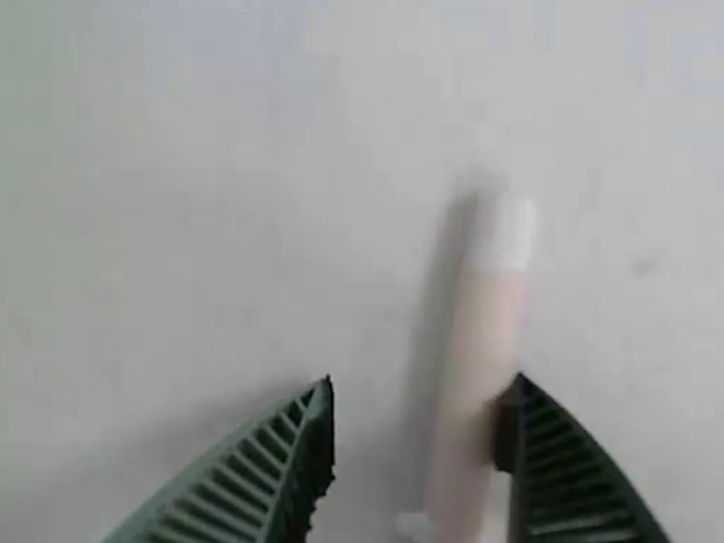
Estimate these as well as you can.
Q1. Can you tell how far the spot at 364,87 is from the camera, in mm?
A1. 130 mm

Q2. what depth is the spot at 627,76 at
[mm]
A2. 131 mm

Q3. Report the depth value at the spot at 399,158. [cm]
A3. 13.3 cm

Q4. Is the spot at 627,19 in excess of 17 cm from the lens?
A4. nope

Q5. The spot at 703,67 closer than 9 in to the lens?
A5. yep

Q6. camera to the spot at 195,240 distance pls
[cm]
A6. 13.2 cm

